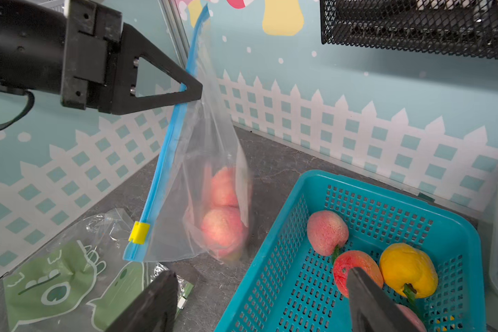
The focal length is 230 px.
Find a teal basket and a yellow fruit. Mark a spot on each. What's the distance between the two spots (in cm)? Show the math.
Teal basket: at (284, 328), depth ≈ 36.0 cm
Yellow fruit: at (406, 264), depth ≈ 33.9 cm
Difference across the image ≈ 20.5 cm
Depth difference = 36.0 - 33.9 = 2.1 cm
Straight-line distance = √(difference across the image² + depth difference²) = √(20.5² + 2.1²) = 20.6 cm
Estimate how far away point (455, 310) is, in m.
0.29
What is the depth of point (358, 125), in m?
0.54
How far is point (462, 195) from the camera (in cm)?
48.9
